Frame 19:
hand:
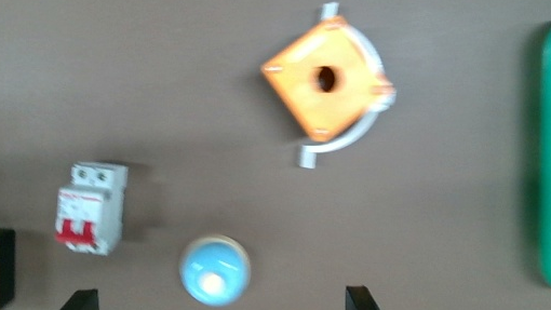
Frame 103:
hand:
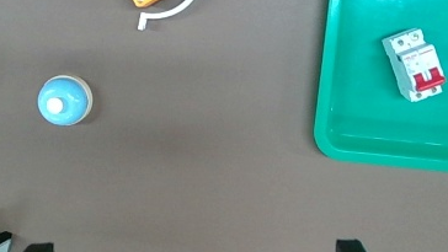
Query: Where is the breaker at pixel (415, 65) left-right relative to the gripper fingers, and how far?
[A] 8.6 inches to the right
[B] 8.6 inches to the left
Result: [A] 8.6 inches to the right
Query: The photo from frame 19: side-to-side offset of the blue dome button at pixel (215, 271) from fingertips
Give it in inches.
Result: 0.7 inches to the left
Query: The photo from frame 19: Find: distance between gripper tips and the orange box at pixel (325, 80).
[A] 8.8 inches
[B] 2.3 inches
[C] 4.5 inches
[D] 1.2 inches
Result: [A] 8.8 inches
